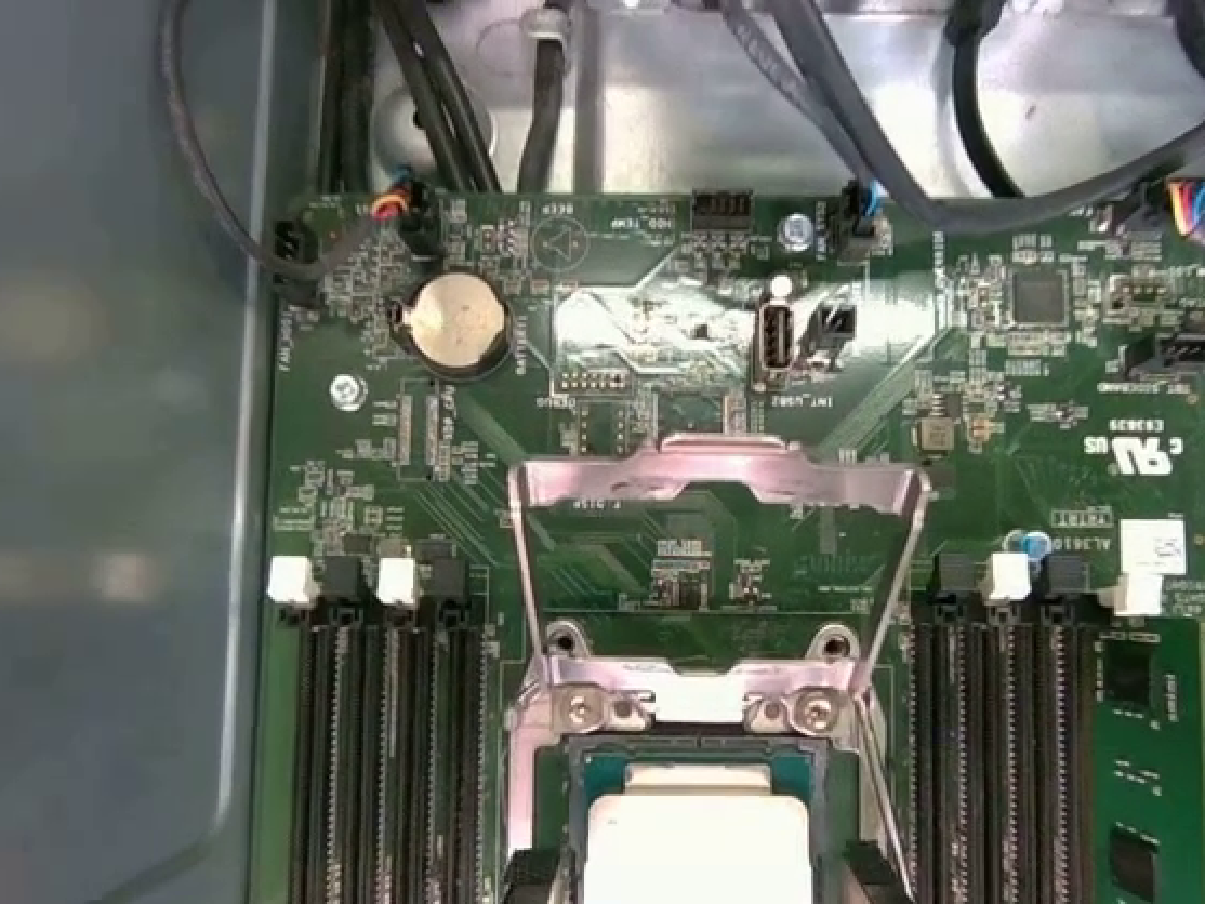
Prompt: Considering only horizontal position, should the chip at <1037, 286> be moved right or left to be centred in the frame?
Response: left

Prompt: To move the motherboard at <1095, 654> onto the spot where the chip at <1037, 286> is, which way and how far in camera left/right, up/down and forward/back? Report lengths in centimetres.
Response: 0.5 left, then 7.6 up, then 1.5 forward

